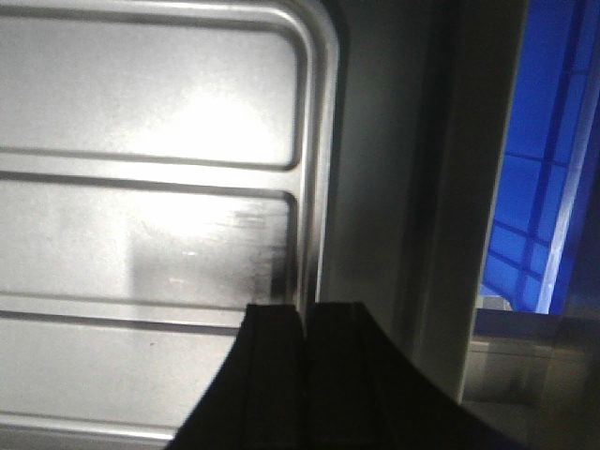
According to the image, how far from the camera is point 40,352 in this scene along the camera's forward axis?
0.15 m

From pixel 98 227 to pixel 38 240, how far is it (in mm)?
19

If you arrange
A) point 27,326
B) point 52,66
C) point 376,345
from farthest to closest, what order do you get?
1. point 27,326
2. point 52,66
3. point 376,345

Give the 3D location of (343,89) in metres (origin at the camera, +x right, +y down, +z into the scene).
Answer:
(0.012, -0.033, 0.125)

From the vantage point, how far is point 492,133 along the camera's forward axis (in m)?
0.12

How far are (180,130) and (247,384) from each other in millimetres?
73

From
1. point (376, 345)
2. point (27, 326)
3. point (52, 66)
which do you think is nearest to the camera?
point (376, 345)

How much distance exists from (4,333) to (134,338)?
4.3 centimetres

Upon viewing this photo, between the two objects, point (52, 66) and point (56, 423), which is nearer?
point (52, 66)

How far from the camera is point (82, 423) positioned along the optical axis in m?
0.16

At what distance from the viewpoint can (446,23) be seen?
11.8 centimetres

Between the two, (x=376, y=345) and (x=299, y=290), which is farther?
(x=299, y=290)

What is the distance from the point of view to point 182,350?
0.497 feet

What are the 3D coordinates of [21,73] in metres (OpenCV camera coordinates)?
(-0.074, -0.036, 0.123)

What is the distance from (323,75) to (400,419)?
84mm

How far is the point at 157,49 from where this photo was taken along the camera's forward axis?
119 millimetres

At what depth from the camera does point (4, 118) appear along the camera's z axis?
0.13m

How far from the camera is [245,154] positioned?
5.13 inches

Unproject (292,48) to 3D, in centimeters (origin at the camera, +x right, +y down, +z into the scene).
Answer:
(-0.2, -4.1, 11.9)

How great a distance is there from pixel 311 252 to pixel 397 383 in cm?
6.1

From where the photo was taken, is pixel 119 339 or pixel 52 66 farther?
pixel 119 339

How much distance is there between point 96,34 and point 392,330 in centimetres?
12.1

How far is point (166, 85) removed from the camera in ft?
0.40
